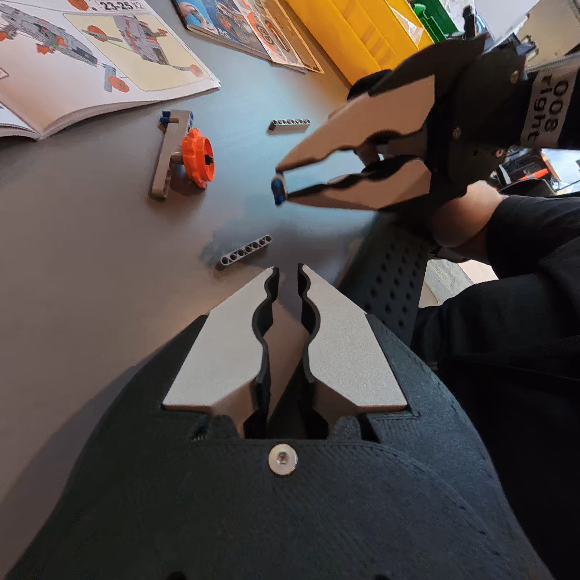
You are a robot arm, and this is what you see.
> Would you say the grey holed beam at x=245, y=252 sits under 0.1 m away from the camera?
[A] No
[B] Yes
A
> Would you say the grey desk at x=78, y=266 sits under 0.071 m away from the camera?
[A] No
[B] Yes
A
> Would you say the open instruction booklet at x=94, y=62 sits under 0.08 m away from the camera?
[A] Yes
[B] No
B
> Would you say the yellow bin at x=354, y=34 sits under 0.78 m away from the camera?
[A] Yes
[B] No
A
> Would you say the spot at x=174, y=263 sits under 0.1 m away from the camera?
[A] Yes
[B] No
B
> Would you say the spot at x=163, y=244 sits under 0.07 m away from the camera?
[A] Yes
[B] No
B
